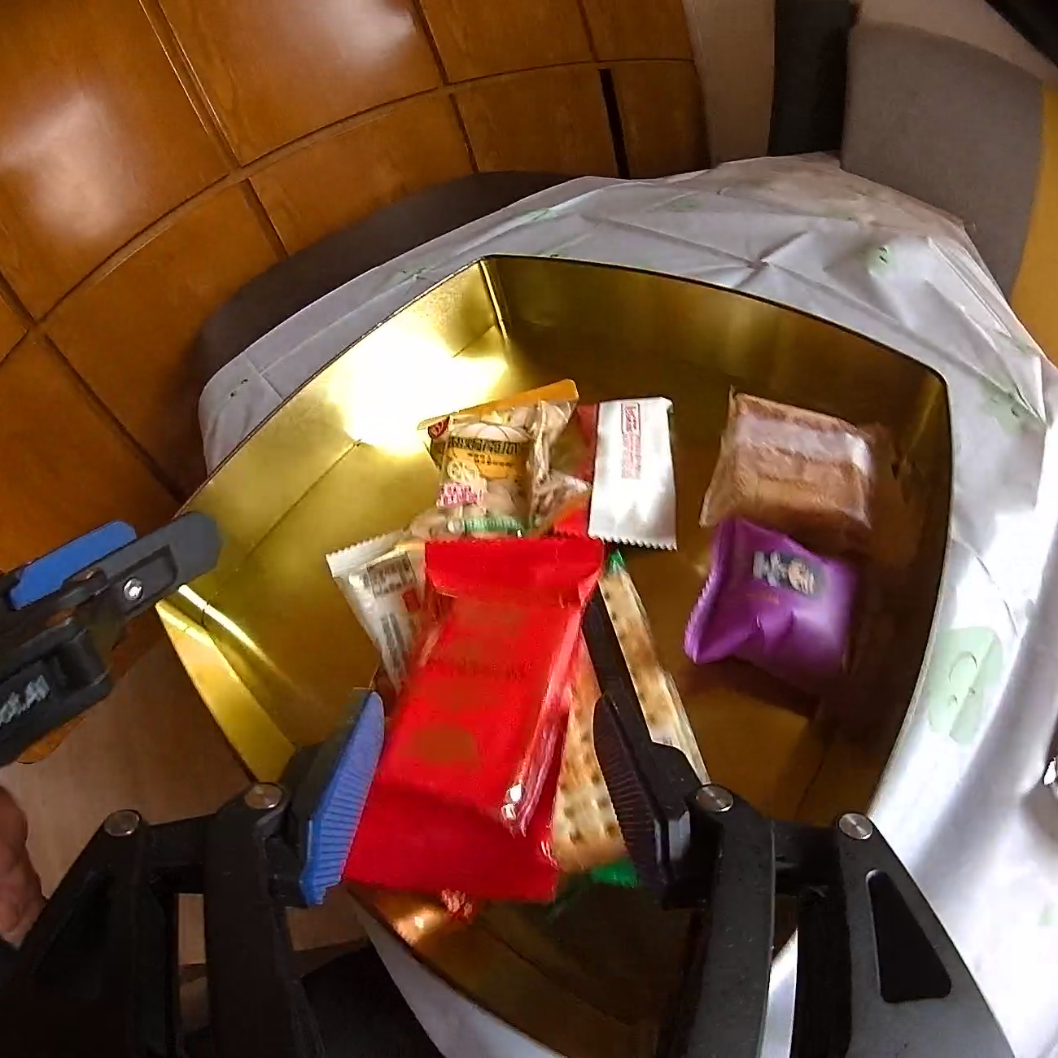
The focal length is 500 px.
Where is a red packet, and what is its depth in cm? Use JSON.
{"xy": [474, 736], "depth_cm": 11.5}
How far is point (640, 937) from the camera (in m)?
0.115
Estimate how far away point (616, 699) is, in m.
0.103
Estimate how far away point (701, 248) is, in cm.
31.2
